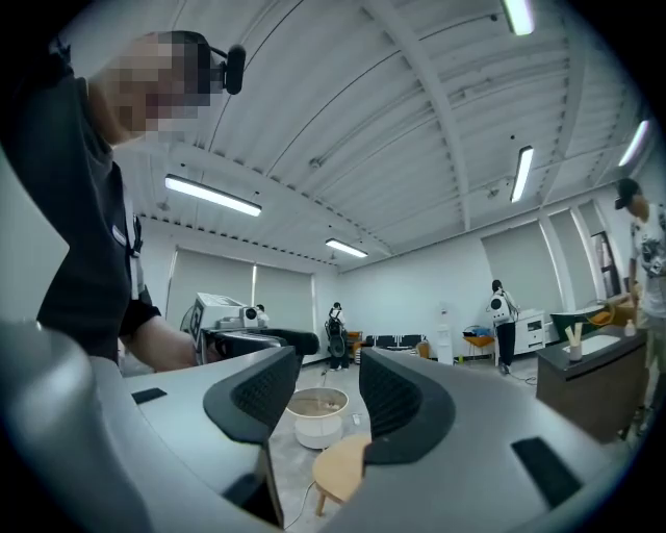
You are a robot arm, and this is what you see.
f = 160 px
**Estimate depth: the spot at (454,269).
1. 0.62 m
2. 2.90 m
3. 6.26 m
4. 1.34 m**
2.

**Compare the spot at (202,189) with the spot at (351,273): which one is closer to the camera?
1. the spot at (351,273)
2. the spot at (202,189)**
2.

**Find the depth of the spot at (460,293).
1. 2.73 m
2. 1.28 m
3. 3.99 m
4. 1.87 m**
1.

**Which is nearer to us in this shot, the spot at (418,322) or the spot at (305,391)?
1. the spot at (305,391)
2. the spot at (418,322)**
1.

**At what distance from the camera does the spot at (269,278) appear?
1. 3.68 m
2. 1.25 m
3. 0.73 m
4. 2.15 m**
1.

